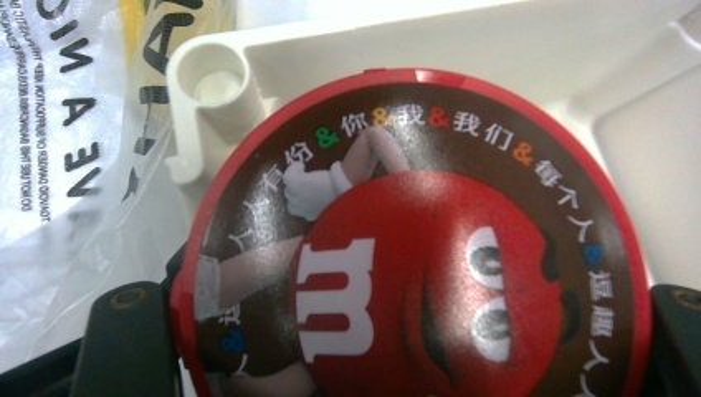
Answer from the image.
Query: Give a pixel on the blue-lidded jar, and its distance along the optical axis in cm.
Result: The camera can't see the blue-lidded jar from here.
Query: Point to a red-lidded candy jar.
Result: column 414, row 248
Query: How far away from the viewer does the spot at column 667, row 58 sit?
Result: 14.0 cm
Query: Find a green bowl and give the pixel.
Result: I can't answer that: there isn't a green bowl in the photo.
Query: Distance of the spot at column 214, row 253 from camera < 10 cm? Return a boolean.
Result: true
